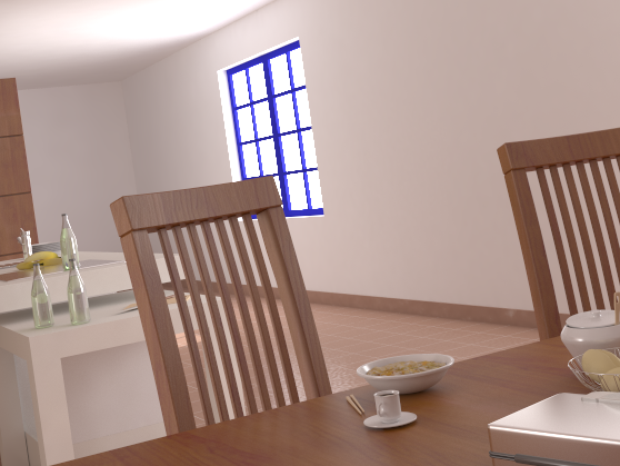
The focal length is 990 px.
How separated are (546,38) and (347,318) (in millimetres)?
2627

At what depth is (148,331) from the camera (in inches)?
58.6

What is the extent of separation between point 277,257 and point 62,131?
10316 millimetres

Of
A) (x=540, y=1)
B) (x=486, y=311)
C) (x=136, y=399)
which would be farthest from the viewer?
(x=486, y=311)

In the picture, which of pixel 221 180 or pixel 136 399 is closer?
pixel 136 399

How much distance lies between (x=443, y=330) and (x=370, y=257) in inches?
52.5

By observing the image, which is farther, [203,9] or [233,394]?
[203,9]

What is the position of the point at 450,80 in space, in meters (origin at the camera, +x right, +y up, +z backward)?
(0.87, 0.94, -6.07)

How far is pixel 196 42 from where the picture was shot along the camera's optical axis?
9583 mm

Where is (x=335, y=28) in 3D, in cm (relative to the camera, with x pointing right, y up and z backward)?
(18, 151, -720)

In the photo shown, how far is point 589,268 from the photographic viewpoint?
1.97 m

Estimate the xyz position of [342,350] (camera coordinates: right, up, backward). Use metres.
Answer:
(0.19, -0.69, -5.84)

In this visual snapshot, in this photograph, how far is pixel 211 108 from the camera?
31.1 ft

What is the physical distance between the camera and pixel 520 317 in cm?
583

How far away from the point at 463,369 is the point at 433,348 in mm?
4114

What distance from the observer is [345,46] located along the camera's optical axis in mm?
7113

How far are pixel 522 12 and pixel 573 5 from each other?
1.29 feet

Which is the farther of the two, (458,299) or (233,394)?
(458,299)

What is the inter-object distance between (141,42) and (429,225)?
3923 mm

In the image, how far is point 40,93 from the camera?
37.5 feet

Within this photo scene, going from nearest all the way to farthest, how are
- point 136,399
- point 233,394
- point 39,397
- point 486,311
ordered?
point 233,394 → point 39,397 → point 136,399 → point 486,311

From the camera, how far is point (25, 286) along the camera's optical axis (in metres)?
3.76

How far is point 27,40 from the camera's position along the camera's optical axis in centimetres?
812
